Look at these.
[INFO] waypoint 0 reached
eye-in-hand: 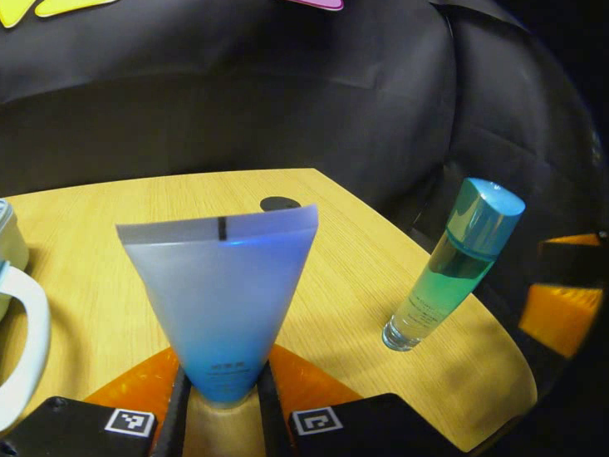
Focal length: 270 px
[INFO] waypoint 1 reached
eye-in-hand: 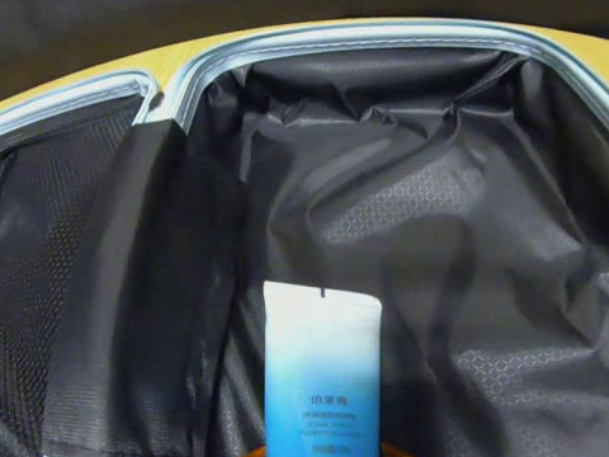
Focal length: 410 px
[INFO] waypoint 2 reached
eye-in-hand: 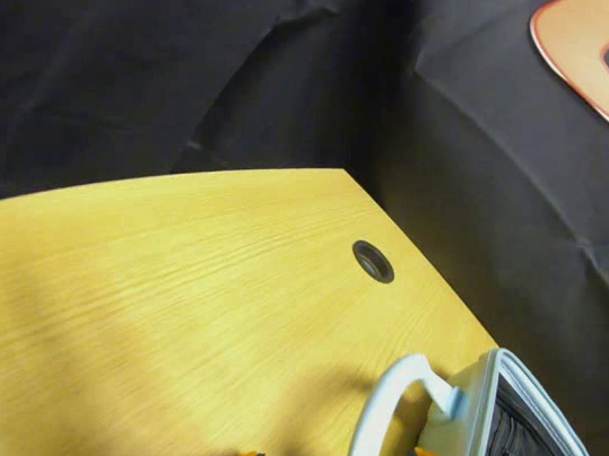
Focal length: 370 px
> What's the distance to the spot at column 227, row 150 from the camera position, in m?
about 0.533 m
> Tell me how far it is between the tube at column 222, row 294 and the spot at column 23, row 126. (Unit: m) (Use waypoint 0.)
about 0.405 m
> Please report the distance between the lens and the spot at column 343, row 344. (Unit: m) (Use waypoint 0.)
about 0.198 m
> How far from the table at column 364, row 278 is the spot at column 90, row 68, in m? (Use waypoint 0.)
about 0.441 m
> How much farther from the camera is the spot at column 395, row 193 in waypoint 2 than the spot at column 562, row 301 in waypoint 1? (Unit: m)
0.276 m
